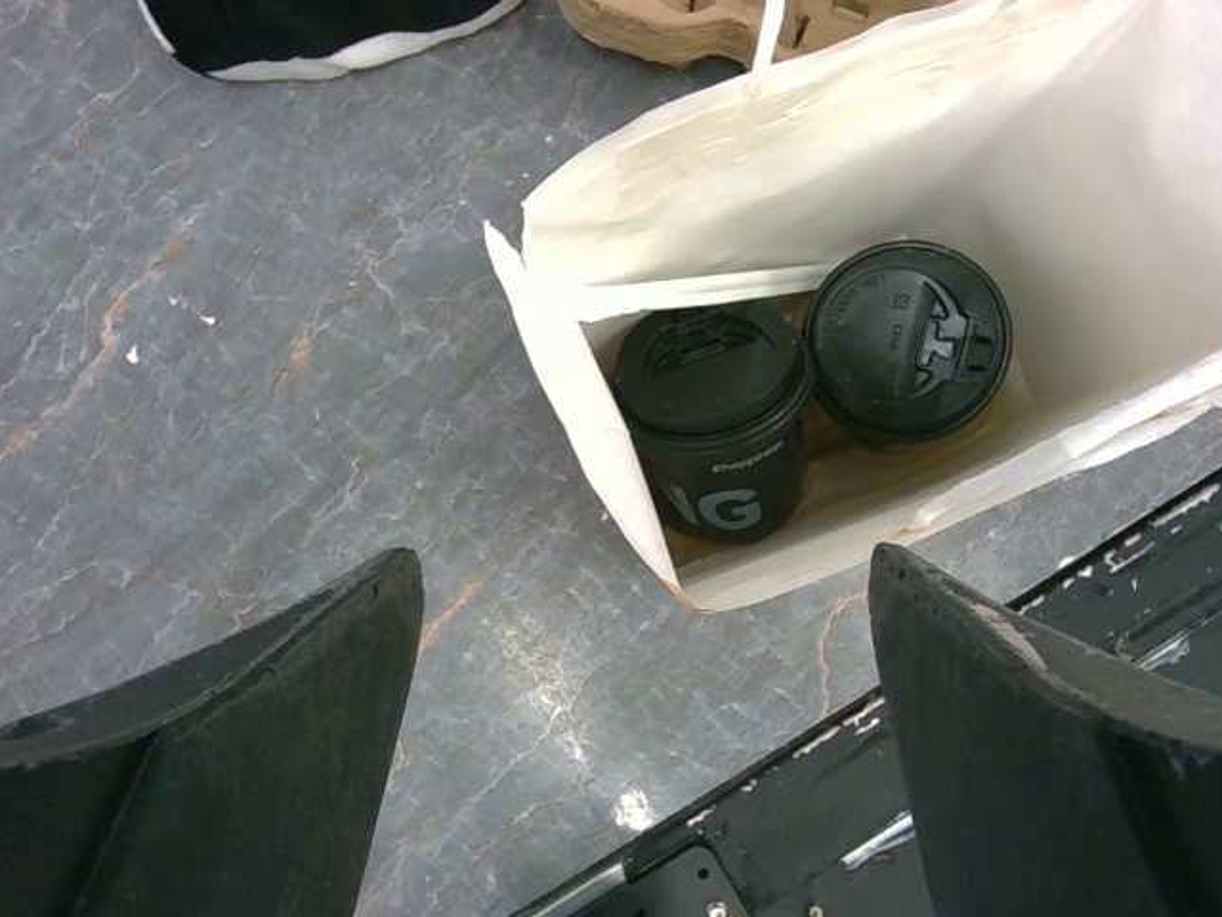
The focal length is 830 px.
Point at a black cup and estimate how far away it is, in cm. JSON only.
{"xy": [905, 329], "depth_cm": 35.6}
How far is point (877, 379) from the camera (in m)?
0.36
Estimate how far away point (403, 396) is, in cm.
47.4
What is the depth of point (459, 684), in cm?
45.8
